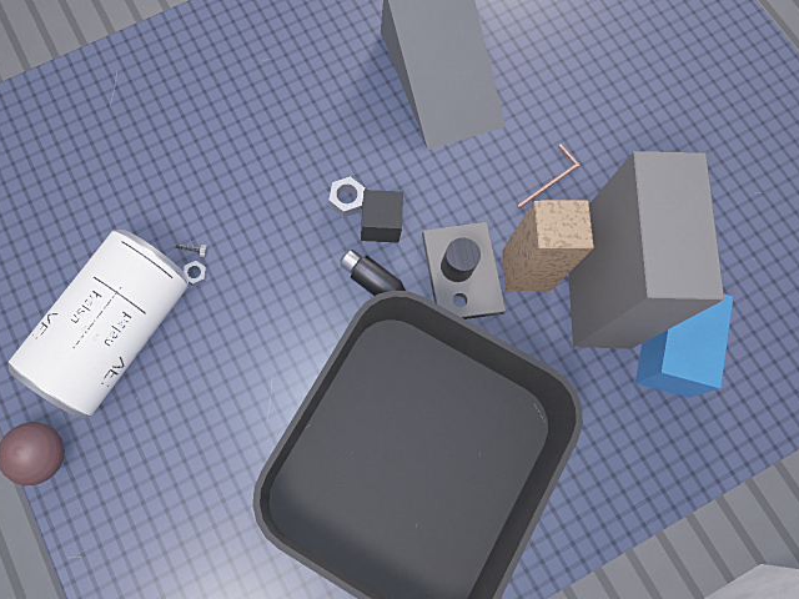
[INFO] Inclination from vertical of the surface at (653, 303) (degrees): 1
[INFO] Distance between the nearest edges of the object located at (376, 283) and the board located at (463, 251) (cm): 2.2
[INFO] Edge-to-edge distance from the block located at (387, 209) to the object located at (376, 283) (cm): 1.3
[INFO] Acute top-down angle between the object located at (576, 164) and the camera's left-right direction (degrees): 37
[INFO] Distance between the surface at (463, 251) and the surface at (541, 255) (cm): 6.5
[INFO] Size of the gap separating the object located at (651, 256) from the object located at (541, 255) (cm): 1.4
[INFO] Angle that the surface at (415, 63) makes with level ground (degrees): 25
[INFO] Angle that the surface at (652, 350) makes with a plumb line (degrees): 0
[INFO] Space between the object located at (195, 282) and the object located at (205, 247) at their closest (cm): 0.5
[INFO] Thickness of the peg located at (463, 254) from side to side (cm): 2.5
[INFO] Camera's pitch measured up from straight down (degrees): 17
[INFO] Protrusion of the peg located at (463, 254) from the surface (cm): 2.8
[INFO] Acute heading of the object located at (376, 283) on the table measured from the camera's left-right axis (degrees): 37
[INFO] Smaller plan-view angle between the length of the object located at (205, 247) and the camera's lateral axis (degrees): 10
